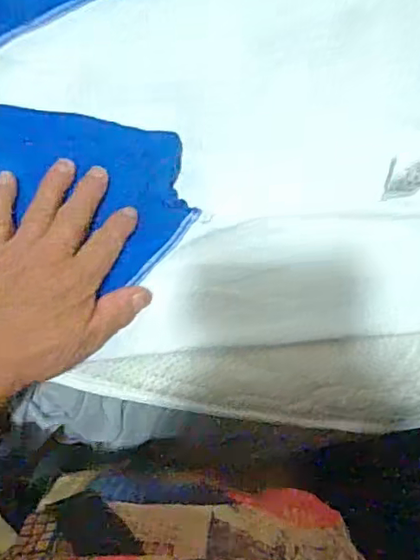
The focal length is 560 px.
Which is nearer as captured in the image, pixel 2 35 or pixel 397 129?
pixel 2 35

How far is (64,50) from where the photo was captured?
42.9 centimetres

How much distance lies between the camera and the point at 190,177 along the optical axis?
0.429m

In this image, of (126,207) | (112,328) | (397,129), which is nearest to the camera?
(112,328)

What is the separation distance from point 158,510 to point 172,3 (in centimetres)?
36.0

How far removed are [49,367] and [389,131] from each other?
0.307 m

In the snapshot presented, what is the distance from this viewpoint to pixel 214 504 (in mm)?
316

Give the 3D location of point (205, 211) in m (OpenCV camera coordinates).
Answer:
(-0.006, -0.044, 0.417)

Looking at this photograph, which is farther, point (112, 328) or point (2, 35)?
point (2, 35)

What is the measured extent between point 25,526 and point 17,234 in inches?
7.30

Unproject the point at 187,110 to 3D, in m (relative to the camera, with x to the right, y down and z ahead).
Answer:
(-0.021, -0.119, 0.445)

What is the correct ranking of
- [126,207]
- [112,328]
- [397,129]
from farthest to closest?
1. [397,129]
2. [126,207]
3. [112,328]

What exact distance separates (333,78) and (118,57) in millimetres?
158

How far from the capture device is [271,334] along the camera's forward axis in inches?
16.06

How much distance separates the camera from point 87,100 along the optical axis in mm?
426

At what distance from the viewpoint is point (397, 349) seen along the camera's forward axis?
434 millimetres

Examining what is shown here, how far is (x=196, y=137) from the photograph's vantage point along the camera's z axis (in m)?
0.442

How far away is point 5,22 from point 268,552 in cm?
39.6

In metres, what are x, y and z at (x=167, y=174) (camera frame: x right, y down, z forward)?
(-0.033, -0.069, 0.413)

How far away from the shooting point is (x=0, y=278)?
34.7 cm

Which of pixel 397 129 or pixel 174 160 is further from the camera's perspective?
pixel 397 129

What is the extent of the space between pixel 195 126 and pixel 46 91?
109mm

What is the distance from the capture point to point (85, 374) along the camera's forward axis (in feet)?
1.240
